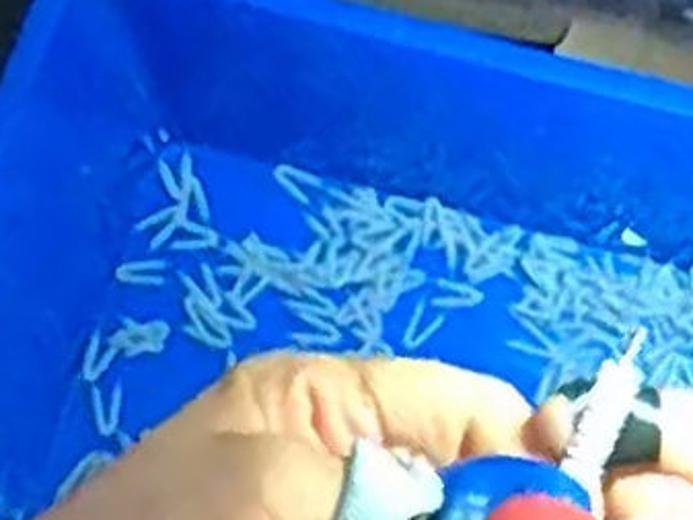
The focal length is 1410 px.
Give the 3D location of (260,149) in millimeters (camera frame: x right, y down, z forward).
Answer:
(-63, -81, 1052)

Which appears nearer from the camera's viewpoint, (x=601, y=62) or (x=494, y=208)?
(x=601, y=62)

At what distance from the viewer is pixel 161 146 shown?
3.364 feet

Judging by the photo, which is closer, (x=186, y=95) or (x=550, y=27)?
(x=550, y=27)

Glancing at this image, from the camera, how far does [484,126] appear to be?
40.24 inches

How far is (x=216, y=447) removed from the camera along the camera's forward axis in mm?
252

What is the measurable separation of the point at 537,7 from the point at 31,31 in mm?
298

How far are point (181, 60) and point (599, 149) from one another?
0.977 feet

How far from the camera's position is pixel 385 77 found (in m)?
1.024

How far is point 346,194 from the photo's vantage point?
102.7cm

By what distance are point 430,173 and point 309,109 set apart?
0.327 feet

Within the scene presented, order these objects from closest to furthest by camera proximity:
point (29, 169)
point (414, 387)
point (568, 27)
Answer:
1. point (414, 387)
2. point (568, 27)
3. point (29, 169)

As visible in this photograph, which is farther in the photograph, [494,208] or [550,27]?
[494,208]

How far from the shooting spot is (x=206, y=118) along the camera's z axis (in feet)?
3.376

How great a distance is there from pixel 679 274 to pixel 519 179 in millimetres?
134

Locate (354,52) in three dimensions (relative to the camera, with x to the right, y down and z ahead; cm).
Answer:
(0.6, -14.8, 101.6)

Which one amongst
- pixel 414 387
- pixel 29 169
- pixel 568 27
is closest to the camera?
pixel 414 387

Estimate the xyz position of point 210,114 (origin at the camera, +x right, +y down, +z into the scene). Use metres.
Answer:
(-0.096, -0.104, 1.027)

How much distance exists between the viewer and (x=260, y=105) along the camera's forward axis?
40.59 inches

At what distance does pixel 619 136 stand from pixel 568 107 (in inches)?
1.65

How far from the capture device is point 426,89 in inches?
40.37

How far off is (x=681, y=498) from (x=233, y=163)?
81.8cm

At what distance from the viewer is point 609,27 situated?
804 millimetres
